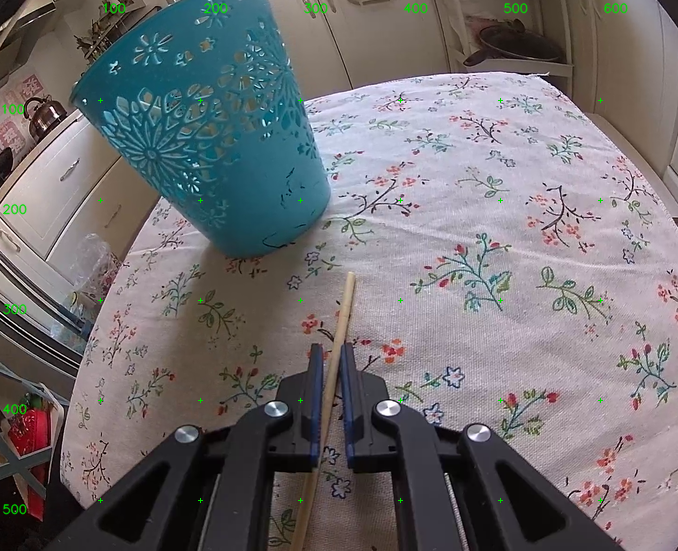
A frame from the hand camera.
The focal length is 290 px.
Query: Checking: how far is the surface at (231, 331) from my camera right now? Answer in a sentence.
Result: The surface at (231, 331) lies at roughly 158 millimeters from the camera.
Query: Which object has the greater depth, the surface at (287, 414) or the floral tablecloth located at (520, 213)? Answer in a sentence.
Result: Checking the surface at (287, 414) against the floral tablecloth located at (520, 213), the farther from the camera turns out to be the floral tablecloth located at (520, 213).
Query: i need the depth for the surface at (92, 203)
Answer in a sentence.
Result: In camera coordinates, the surface at (92, 203) has a depth of 910 millimeters.
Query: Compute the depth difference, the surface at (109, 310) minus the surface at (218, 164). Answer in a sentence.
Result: Along the optical axis, the surface at (109, 310) is offset behind the surface at (218, 164) by 89 millimeters.
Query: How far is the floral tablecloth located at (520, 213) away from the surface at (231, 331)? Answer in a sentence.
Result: The 3D distance between the floral tablecloth located at (520, 213) and the surface at (231, 331) comes to 183 millimeters.
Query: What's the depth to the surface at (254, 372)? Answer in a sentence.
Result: The depth of the surface at (254, 372) is 138 millimeters.
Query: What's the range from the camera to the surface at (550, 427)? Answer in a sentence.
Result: The image puts the surface at (550, 427) at a depth of 78 millimeters.
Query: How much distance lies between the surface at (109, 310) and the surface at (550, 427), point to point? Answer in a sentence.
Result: The surface at (550, 427) lies at a distance from the surface at (109, 310) of about 341 millimeters.
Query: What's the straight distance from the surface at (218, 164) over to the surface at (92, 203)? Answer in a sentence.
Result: The surface at (92, 203) lies at a distance from the surface at (218, 164) of about 1334 millimeters.
